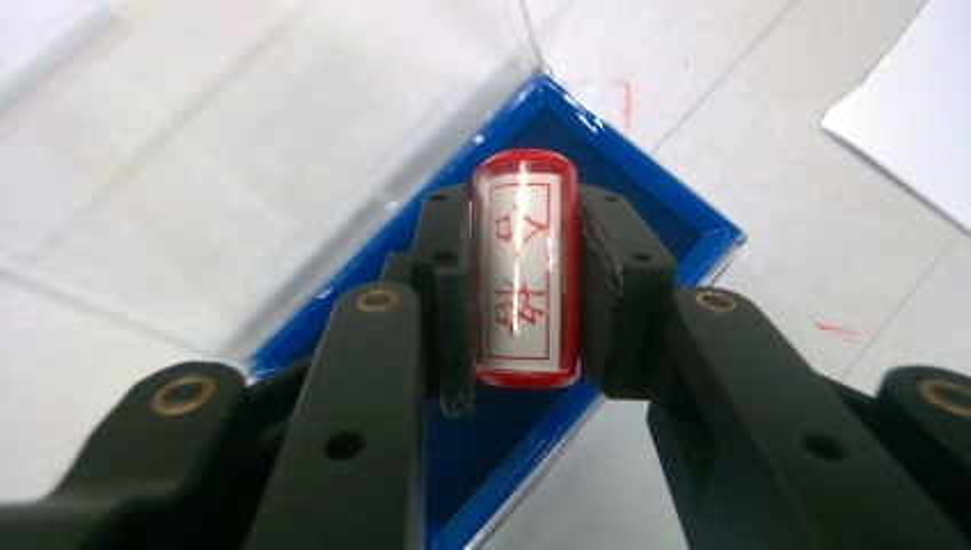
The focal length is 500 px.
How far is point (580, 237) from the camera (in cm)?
10.5
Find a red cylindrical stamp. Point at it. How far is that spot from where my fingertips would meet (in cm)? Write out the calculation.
Where the fingertips would meet: pixel (507, 253), depth ≈ 10.8 cm
Red cylindrical stamp: pixel (523, 182), depth ≈ 10.1 cm
Ahead = object depth − fingertip depth = 10.1 − 10.8 = -0.7 cm
Right of the fingertips ≈ 0.3 cm
Down from the fingertips ≈ -1.4 cm
Straight-line distance = √(ahead² + right² + down²) = √((-0.7)² + 0.3² + (-1.4)²) = 1.6 cm
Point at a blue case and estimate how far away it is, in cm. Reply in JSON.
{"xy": [491, 445], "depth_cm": 14.3}
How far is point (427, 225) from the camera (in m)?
0.097
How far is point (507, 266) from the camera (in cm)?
10.0
